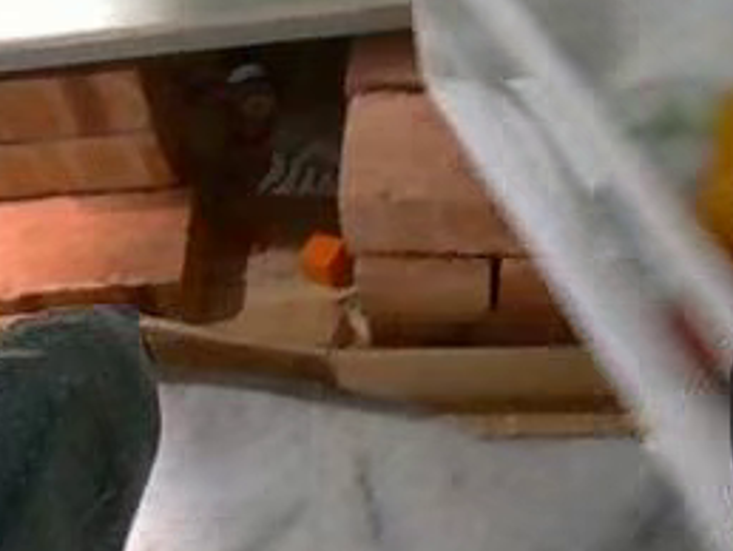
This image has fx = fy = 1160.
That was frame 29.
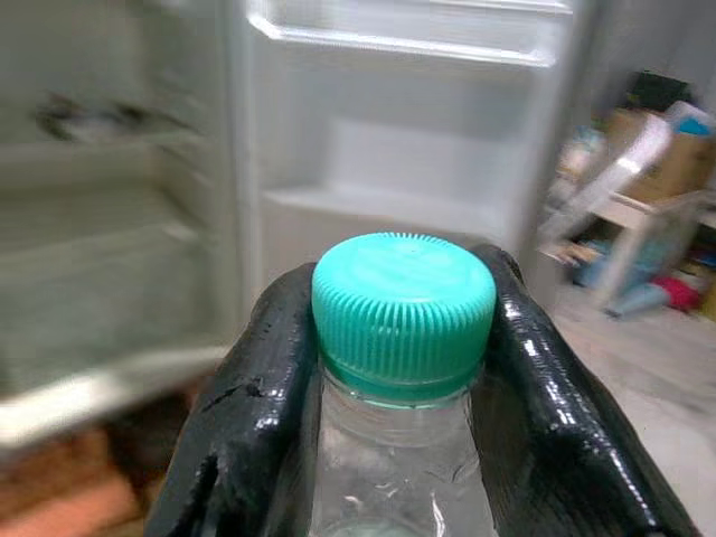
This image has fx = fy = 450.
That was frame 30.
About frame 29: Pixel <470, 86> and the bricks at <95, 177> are 41.6 cm apart.
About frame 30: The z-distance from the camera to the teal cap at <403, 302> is 6.5 cm.
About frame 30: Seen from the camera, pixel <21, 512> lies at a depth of 78.3 cm.
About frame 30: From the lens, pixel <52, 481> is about 79.0 cm away.
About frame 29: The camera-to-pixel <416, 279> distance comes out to 81.0 cm.
